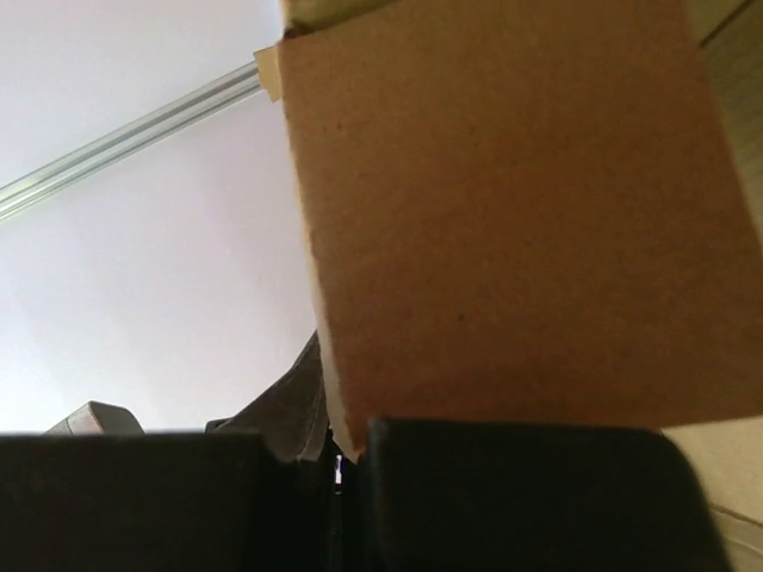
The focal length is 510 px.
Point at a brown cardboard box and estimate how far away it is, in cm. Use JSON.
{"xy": [543, 283], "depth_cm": 7.8}
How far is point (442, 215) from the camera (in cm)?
8.1
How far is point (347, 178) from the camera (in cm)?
8.4
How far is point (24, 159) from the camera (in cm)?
71.0
